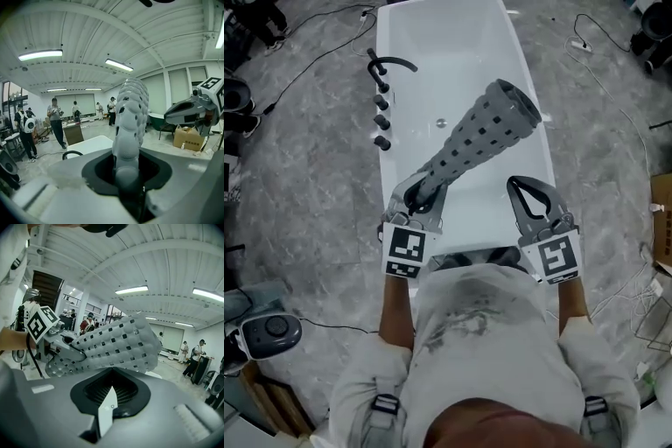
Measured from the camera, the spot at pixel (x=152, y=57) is 1.7 m away.
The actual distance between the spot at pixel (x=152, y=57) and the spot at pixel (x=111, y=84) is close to 3.3 m.
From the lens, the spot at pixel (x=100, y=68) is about 2.5 m away.
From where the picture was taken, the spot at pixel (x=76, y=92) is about 4.8 m away.
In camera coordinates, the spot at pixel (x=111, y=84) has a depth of 4.7 m.
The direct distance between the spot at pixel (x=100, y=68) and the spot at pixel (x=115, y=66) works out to 0.6 m.
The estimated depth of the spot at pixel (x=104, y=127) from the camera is 3.7 m.
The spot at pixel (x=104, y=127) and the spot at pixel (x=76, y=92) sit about 3.5 m from each other.
